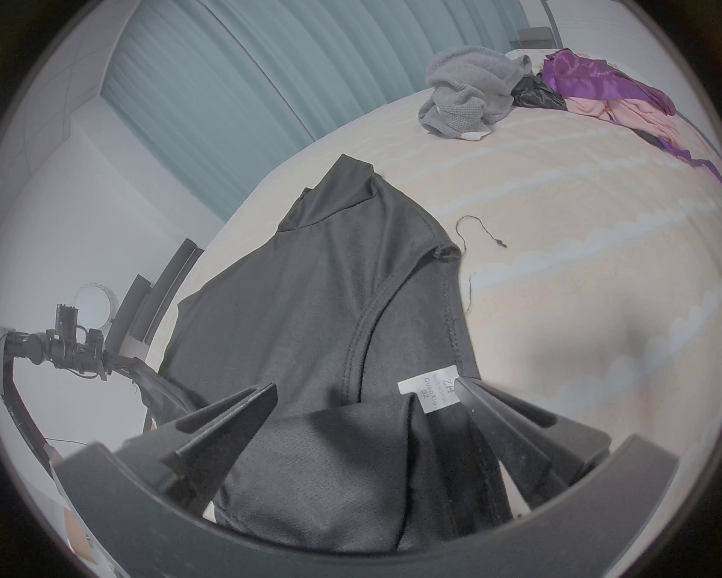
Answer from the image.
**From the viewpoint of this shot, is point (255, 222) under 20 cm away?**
No.

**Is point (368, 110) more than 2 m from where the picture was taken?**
No.

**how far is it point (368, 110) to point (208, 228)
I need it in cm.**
224.7

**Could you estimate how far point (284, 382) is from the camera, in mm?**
131

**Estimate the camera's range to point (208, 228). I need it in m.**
2.003

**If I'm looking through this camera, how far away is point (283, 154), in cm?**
136.3

